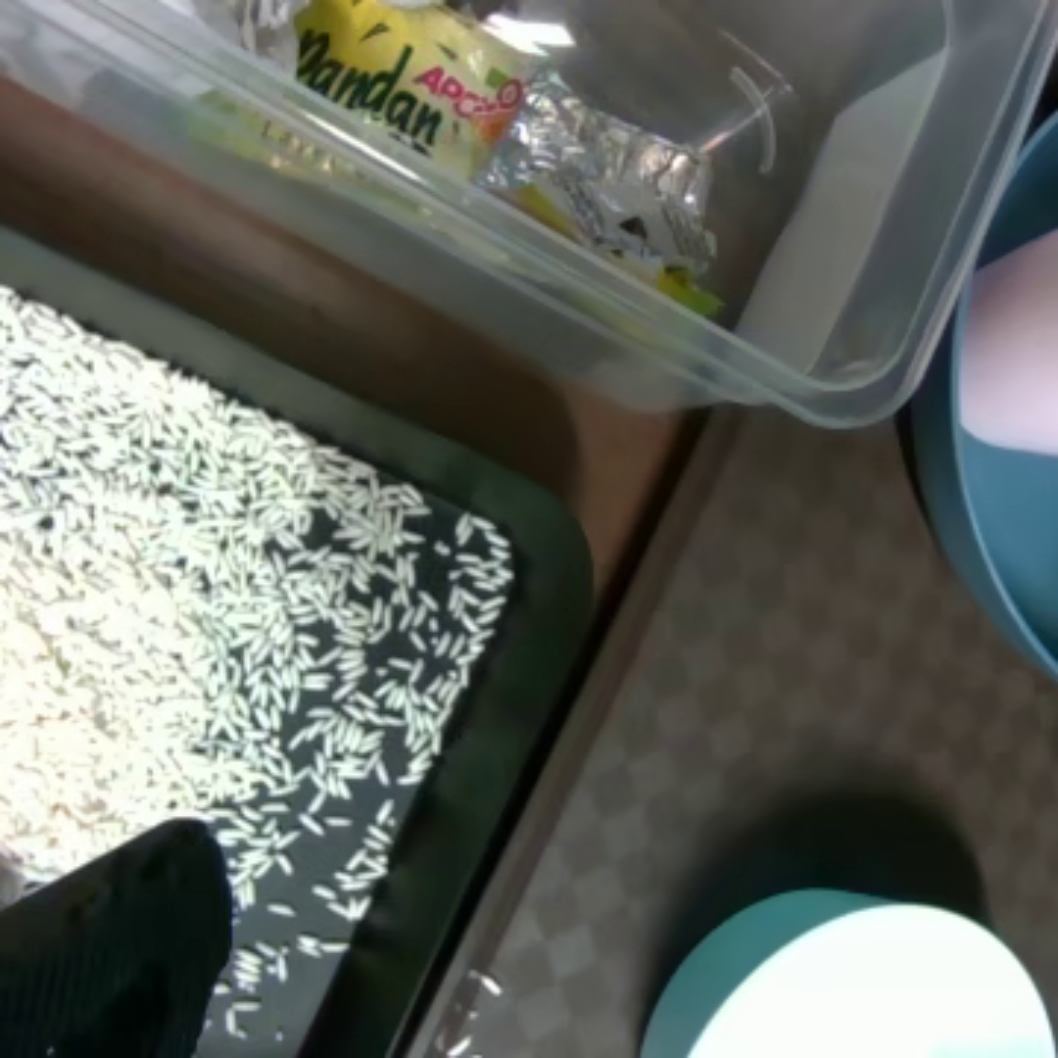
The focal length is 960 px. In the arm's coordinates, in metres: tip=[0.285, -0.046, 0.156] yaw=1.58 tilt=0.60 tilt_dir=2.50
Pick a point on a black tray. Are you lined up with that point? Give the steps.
Black tray: at (465, 809)
Spot straight below the gripper: (419, 666)
Offset right in the image ≈ 0.012 m
Offset up in the image ≈ -0.038 m
Image right, in the arm's axes = (cos(yaw), sin(yaw)) = (cos(1.58), sin(1.58)) = (-0.009, 1.000)
Image up, in the arm's axes = (-sin(yaw), cos(yaw)) = (-1.000, -0.009)
Move = offset right · image right + offset up · image up = 0.012 · (-0.009, 1.000) + (-0.038) · (-1.000, -0.009) = (0.038, 0.012) m
Target = tip + move = (0.285, -0.046) + (0.038, 0.012) = (0.323, -0.034) m
Distance to move = √(0.038² + 0.012²) = 0.040 m
Lined up (within 0.02 m)? 0.040 ≥ 0.02, so no
